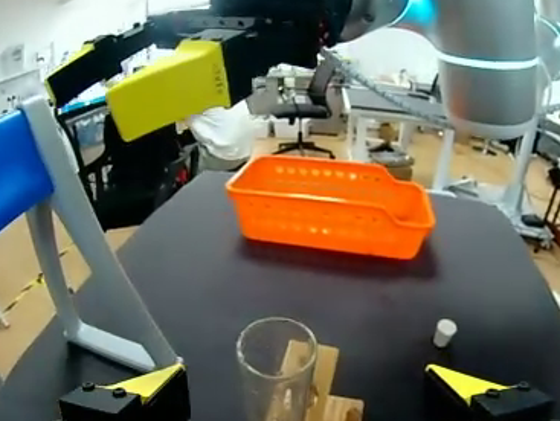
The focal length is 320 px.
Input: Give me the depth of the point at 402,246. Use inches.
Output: approximately 16.7 in
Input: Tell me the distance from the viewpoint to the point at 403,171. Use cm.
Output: approximately 228.0 cm
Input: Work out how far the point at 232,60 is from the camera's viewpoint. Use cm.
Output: approximately 10.6 cm
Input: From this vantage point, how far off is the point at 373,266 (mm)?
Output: approximately 432 mm
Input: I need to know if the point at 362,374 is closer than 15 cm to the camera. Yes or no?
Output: no
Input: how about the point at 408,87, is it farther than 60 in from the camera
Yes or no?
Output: yes
